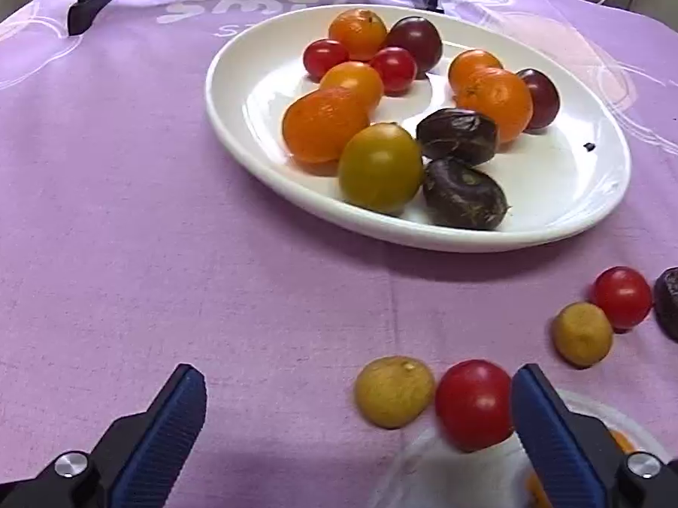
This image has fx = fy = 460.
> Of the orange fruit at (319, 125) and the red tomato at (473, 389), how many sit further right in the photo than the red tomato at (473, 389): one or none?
none
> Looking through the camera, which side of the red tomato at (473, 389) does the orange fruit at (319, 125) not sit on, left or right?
right
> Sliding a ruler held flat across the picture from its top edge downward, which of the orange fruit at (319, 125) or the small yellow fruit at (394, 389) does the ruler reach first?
the orange fruit
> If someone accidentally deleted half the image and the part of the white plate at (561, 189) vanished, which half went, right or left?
right
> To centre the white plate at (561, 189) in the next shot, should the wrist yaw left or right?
right
